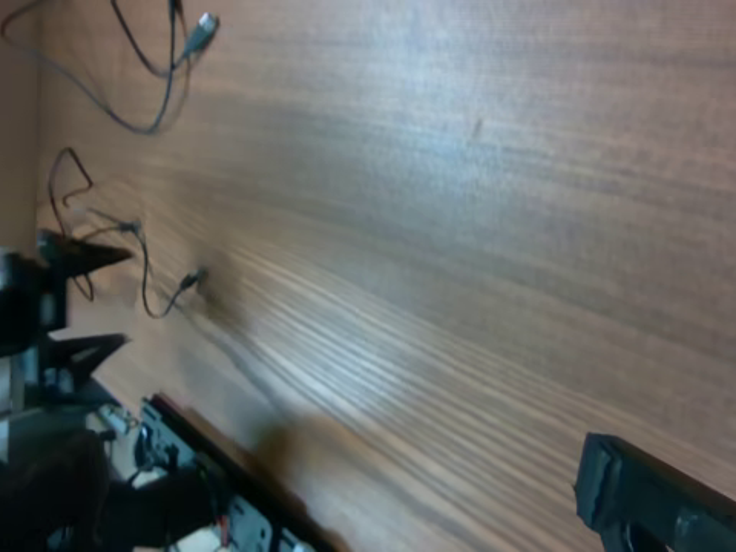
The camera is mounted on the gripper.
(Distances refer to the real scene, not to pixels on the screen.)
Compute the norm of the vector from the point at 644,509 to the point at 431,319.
Around 26.9 cm
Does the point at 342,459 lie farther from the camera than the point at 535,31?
Yes
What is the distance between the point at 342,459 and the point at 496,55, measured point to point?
Around 32.1 cm
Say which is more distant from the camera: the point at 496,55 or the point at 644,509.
The point at 496,55
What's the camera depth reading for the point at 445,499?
Around 35.4 cm
